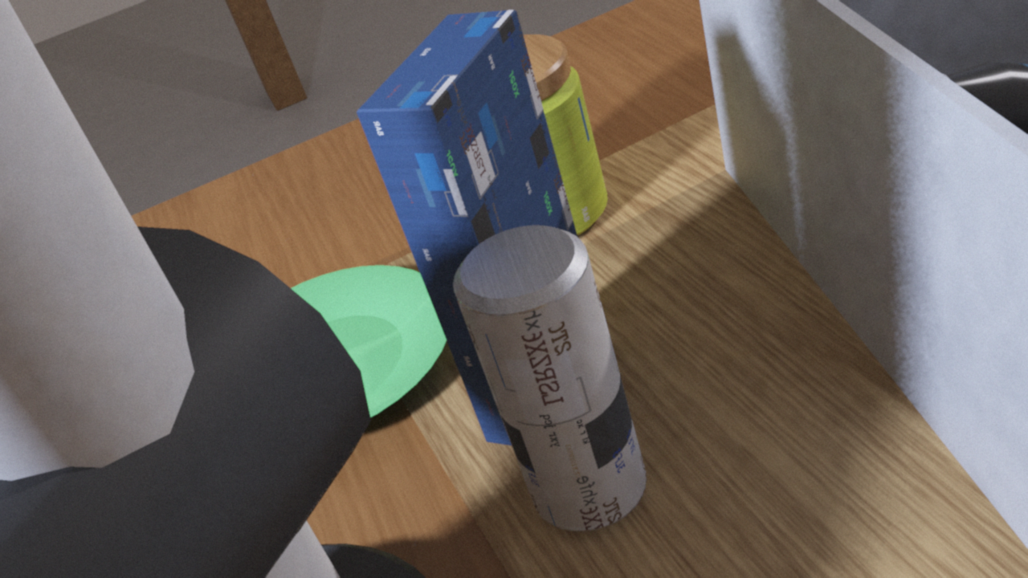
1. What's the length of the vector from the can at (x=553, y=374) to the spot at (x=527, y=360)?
1.2cm.
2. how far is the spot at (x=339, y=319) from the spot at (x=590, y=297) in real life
26.8cm.
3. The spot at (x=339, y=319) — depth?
61.3cm.
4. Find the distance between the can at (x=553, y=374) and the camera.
38.5cm.
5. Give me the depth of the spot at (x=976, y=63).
62.6cm.
